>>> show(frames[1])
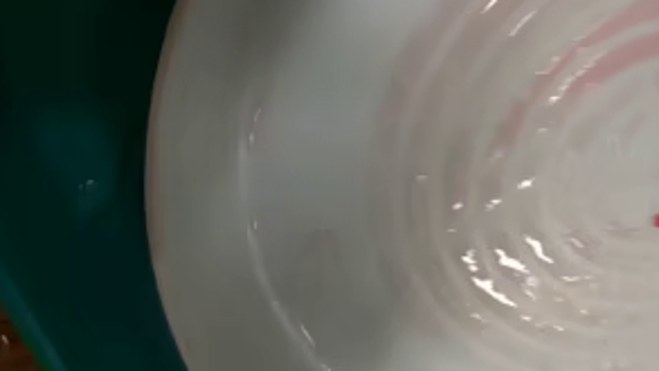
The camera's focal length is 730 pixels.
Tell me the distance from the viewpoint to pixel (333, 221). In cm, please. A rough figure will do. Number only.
14
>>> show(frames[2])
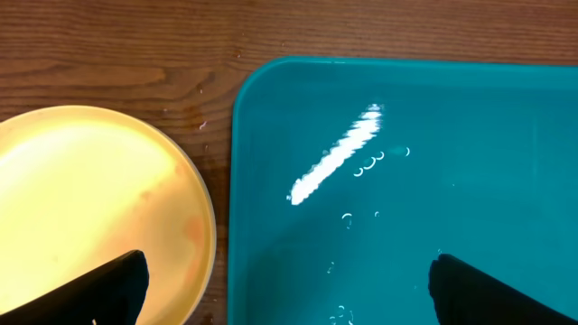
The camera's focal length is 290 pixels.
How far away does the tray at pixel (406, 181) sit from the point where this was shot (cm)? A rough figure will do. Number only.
24
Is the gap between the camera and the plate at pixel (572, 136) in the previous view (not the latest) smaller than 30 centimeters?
yes
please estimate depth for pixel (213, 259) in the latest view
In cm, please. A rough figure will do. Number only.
21
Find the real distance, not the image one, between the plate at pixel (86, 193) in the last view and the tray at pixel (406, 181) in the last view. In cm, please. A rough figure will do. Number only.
25
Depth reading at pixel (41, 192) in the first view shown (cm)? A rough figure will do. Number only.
14
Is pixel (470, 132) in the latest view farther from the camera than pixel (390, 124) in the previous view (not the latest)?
yes
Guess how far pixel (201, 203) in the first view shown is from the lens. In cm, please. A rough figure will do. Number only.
14
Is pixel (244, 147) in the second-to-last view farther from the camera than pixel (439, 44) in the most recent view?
no
